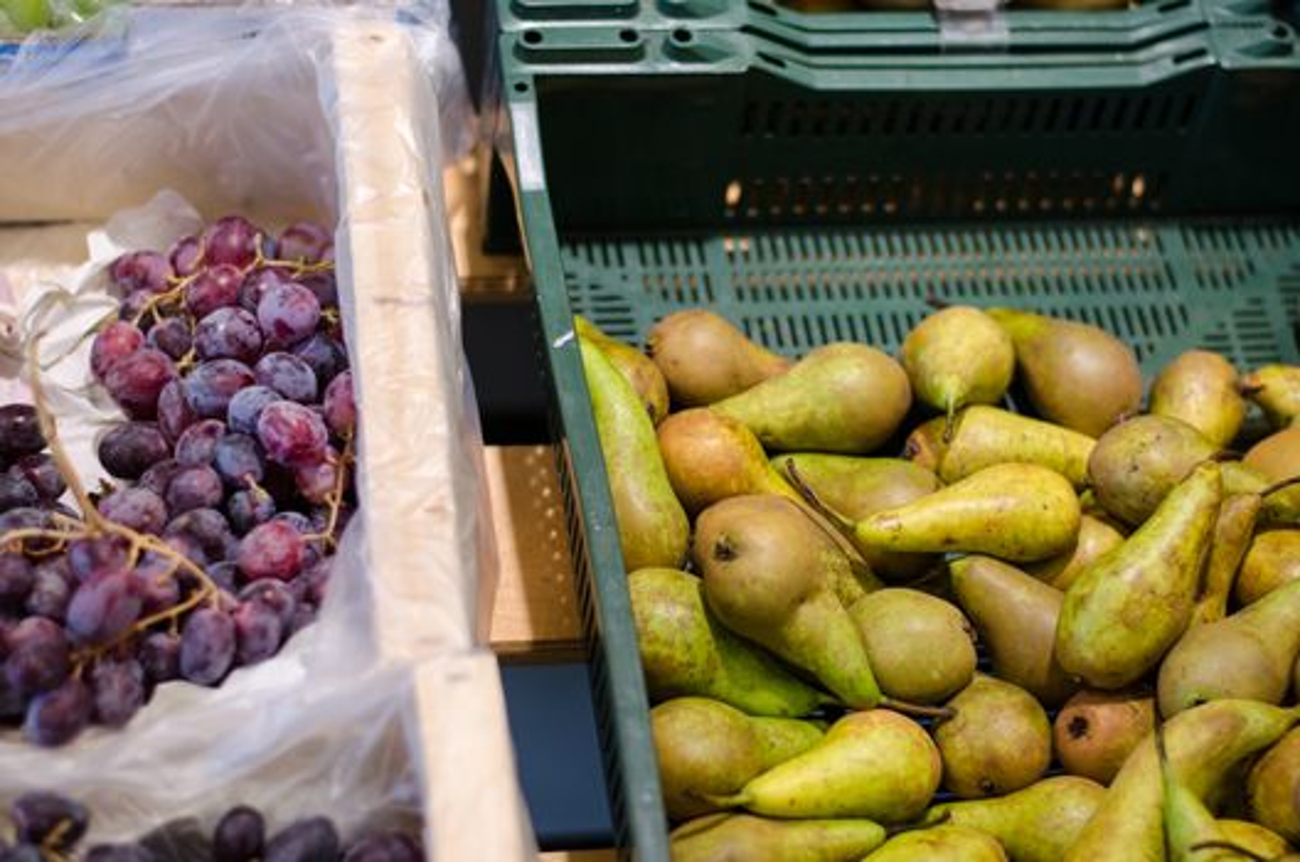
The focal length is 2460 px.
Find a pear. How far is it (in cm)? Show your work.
Pixel: (853, 774)
Endpoints: (717, 801), (936, 754)
Span in the image = sqrt((936 - 717)^2 + (801 - 754)^2) = 224 px
Real span ≈ 9.8 cm
Depth = focal length * real span / span in the image = 2460 * 9.8 / 224 = 107.6 cm
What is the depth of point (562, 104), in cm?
129.7
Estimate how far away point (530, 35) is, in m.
1.285
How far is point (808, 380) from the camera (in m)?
1.220
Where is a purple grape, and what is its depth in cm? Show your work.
Pixel: (208, 646)
Endpoints: (200, 683), (212, 609)
Span in the image = sqrt((212 - 200)^2 + (683 - 609)^2) = 75 px
Real span ≈ 3.0 cm
Depth = focal length * real span / span in the image = 2460 * 3.0 / 75 = 98.4 cm
